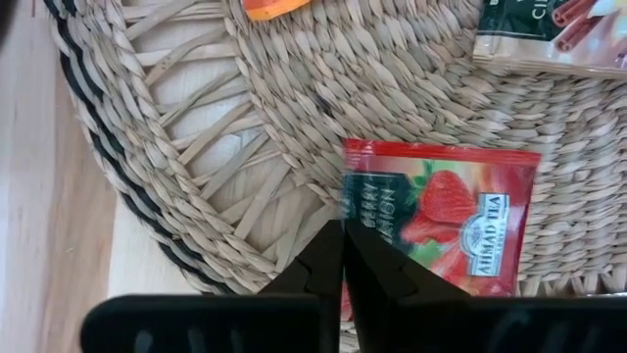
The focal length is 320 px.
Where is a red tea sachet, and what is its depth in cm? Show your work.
Position in the image: (437, 226)
Opposite edges: (345, 211), (525, 225)
Size in the image = sqrt((525 - 345)^2 + (225 - 211)^2) = 181 px
Physical size: about 6.8 cm
Depth = focal length * physical size / size in the image = 320 * 6.8 / 181 = 12.0 cm
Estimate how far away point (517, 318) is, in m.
0.035
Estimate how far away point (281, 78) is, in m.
0.118
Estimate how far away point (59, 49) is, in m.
0.117
